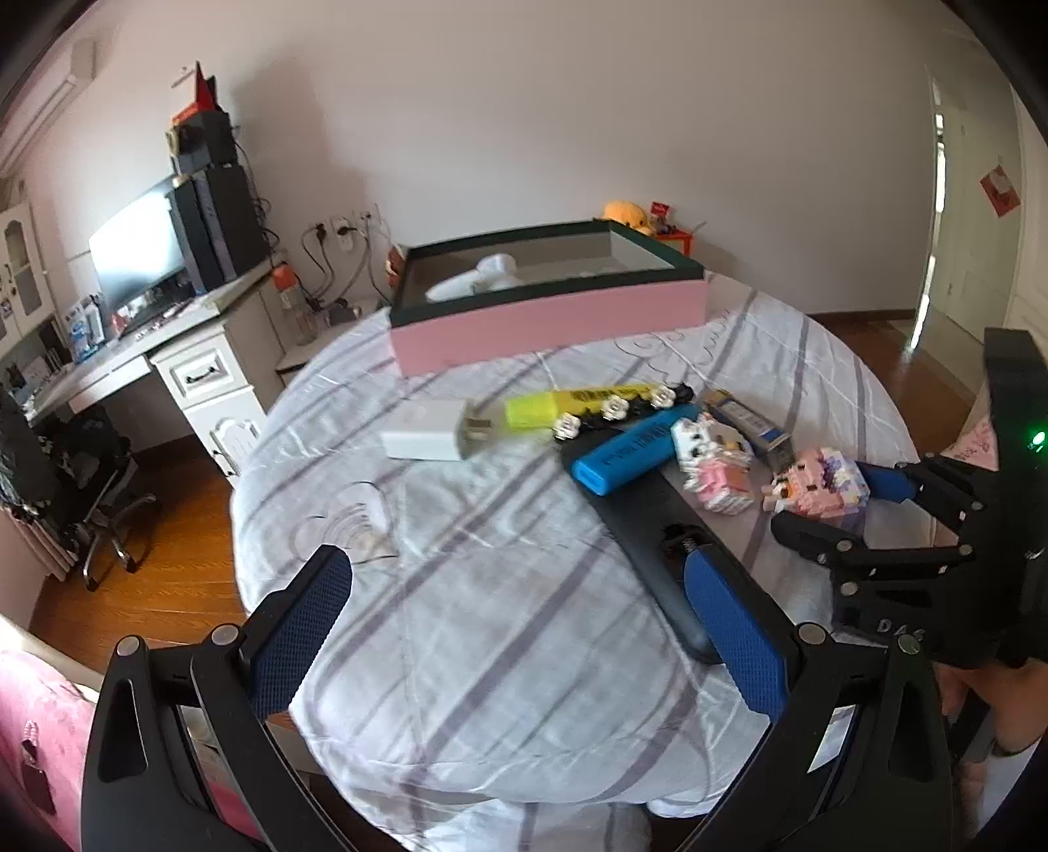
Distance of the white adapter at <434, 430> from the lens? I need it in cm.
The camera is 23.8 cm from the white adapter at <434, 430>.
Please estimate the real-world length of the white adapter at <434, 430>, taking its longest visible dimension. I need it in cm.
I'd guess 7.0 cm.
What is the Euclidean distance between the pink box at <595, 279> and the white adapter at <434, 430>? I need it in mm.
Around 181 mm, point to point.
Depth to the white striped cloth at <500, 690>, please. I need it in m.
The white striped cloth at <500, 690> sits about 0.133 m away.
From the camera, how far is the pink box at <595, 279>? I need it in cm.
30.8 cm from the camera.
